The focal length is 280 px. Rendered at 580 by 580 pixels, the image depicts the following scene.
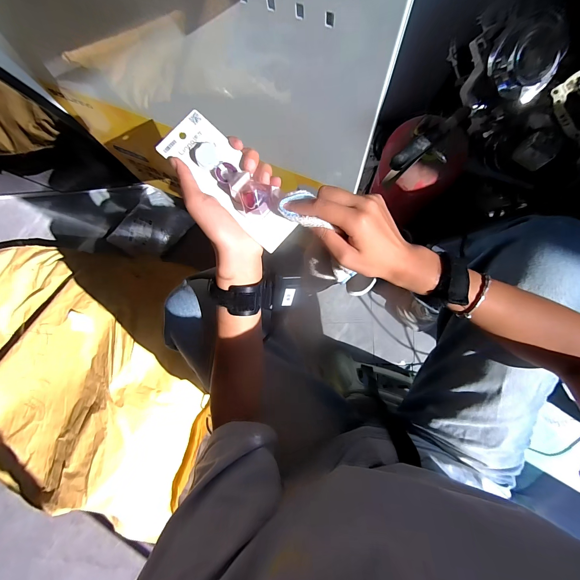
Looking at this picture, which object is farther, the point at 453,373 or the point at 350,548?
the point at 453,373

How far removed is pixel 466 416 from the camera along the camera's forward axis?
39.4 cm

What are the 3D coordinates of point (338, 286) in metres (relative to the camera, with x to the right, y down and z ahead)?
(0.141, -0.009, 0.824)

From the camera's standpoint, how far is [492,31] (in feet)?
1.359

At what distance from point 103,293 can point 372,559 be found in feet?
2.721

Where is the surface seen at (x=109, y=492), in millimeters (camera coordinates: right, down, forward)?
(-488, 549, 766)

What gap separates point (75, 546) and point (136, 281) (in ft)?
3.410

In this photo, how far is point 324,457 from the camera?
0.407 meters

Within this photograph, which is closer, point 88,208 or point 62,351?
point 62,351

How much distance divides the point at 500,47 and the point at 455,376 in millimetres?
474

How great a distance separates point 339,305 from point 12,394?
1.056 meters

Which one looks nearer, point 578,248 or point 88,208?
point 578,248

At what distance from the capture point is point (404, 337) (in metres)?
0.817

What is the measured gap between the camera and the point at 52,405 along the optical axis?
85.6 centimetres

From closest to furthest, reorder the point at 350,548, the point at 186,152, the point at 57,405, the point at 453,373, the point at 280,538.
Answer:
the point at 350,548
the point at 280,538
the point at 186,152
the point at 453,373
the point at 57,405

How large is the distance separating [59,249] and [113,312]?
0.342 metres

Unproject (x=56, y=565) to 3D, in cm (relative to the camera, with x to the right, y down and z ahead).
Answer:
(-85.2, 100.7, 103.3)

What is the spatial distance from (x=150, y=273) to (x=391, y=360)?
0.734m

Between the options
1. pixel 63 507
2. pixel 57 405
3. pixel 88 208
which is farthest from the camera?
pixel 88 208

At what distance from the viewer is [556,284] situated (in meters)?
0.309

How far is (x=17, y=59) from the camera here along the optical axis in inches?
18.07

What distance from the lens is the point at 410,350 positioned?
813 millimetres

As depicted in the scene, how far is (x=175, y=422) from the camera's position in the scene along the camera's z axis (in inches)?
33.93
